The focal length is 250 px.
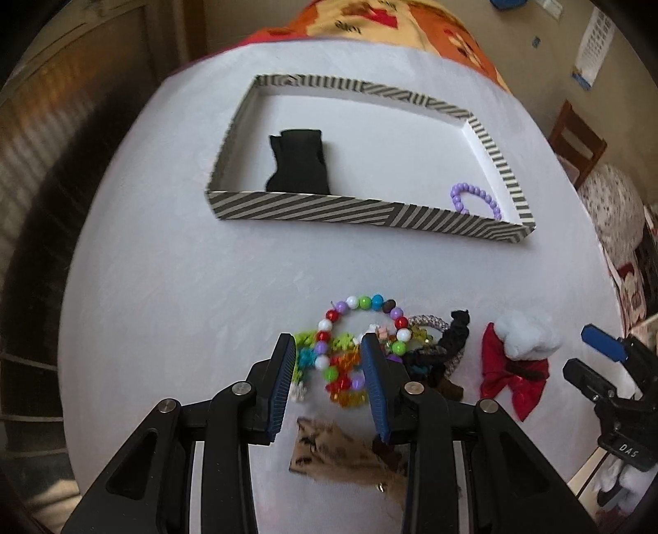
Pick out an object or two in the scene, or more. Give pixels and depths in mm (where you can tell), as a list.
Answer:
- purple bracelet [473,197]
- colorful bead bracelet [358,329]
- striped tray [370,214]: 198 mm

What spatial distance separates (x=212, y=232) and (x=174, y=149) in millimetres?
139

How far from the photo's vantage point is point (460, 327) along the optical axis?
0.507 ft

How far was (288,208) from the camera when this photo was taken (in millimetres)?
189

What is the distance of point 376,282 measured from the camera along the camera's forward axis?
19.7 centimetres

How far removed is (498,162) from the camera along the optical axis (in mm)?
260

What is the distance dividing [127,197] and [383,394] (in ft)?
0.945

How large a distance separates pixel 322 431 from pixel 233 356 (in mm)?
79

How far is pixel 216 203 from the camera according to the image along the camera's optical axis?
0.178 metres

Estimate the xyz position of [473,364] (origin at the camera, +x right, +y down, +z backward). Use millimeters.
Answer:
(122, 75, -181)

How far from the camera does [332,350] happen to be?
0.538ft

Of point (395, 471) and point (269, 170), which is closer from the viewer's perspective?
point (395, 471)

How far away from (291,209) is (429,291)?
5.15 inches

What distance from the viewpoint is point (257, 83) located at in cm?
25.8

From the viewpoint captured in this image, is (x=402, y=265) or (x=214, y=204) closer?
(x=214, y=204)

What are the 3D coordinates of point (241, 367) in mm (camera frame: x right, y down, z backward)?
(-61, 64, -159)

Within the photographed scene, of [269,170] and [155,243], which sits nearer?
[155,243]

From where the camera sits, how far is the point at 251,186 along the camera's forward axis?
0.707 ft
